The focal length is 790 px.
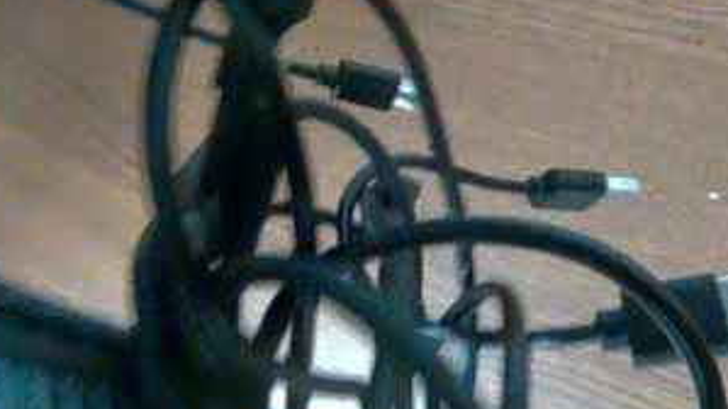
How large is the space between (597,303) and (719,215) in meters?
0.07

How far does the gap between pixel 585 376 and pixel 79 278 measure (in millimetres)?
404

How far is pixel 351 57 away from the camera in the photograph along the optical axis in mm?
466

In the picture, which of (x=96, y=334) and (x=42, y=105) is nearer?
(x=96, y=334)

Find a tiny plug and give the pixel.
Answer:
[592, 191]

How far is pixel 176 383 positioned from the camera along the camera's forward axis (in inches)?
4.22

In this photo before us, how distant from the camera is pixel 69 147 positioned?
2.098 feet

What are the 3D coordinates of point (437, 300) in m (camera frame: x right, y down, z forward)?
(0.039, 0.049, 0.410)

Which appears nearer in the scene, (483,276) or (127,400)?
(127,400)

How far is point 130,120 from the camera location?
593mm

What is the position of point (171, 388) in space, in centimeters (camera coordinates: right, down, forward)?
(-2.5, 2.4, 10.6)

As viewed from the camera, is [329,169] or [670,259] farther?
[329,169]

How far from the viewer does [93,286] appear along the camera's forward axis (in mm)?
600

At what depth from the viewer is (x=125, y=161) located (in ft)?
1.94

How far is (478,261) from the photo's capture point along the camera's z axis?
399mm

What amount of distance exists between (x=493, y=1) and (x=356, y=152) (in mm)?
115

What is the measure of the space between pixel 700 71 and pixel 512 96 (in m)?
0.09

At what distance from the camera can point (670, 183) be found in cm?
34.1
